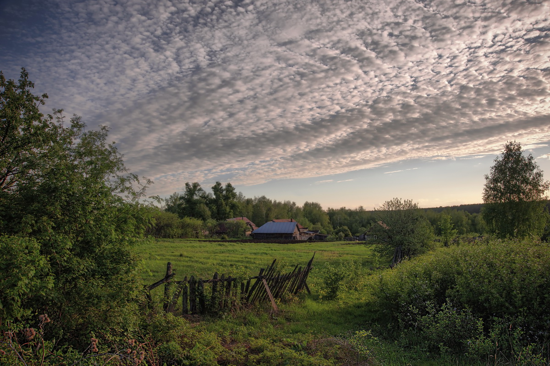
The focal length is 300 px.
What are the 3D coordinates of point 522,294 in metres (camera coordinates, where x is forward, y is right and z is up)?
(6.27, 5.15, -2.33)

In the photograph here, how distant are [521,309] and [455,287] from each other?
1.53 metres

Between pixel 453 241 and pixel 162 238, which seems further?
pixel 162 238

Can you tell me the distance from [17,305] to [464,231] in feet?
254

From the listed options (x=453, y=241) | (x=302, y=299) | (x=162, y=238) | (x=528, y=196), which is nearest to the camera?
(x=302, y=299)

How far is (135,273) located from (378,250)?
1750cm

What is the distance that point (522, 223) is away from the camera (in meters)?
31.8

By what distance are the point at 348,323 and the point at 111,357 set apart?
660 cm

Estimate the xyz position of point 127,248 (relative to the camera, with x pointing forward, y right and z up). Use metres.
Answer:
(5.67, -2.78, -1.23)

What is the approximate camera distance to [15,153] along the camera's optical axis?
5168mm

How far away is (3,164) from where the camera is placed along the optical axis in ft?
15.8

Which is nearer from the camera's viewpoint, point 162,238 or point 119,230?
point 119,230

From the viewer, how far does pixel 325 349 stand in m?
6.00

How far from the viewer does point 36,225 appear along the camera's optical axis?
4.62m

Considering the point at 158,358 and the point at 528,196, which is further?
the point at 528,196

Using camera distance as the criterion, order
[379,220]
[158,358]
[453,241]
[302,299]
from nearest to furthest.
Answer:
[158,358] → [302,299] → [379,220] → [453,241]

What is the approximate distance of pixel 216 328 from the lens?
7434 mm

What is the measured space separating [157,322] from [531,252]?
8.73 m

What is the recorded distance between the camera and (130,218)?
5.83 m

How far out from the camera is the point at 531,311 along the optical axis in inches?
244

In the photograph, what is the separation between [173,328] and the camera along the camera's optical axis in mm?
5871

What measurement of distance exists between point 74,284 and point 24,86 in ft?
12.2

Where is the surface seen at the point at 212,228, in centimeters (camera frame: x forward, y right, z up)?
(6181, -1282, -944)
